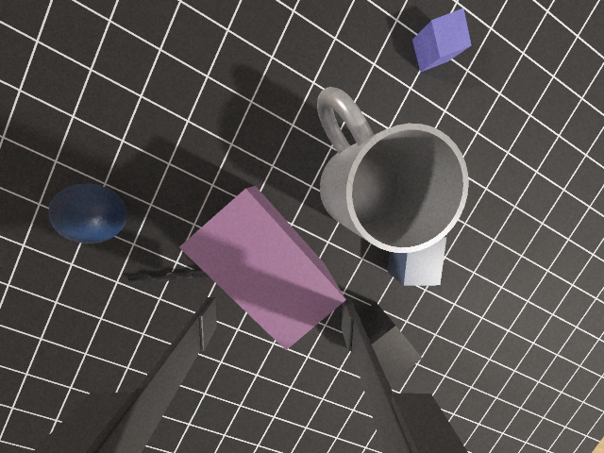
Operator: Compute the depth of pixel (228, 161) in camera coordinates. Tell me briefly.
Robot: 19.0 cm or so.
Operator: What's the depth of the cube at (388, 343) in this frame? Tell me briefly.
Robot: It's 18.9 cm away.
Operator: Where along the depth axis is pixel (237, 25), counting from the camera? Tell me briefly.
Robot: Maybe 17.5 cm.
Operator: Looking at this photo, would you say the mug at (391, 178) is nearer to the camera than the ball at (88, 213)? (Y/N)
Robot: N
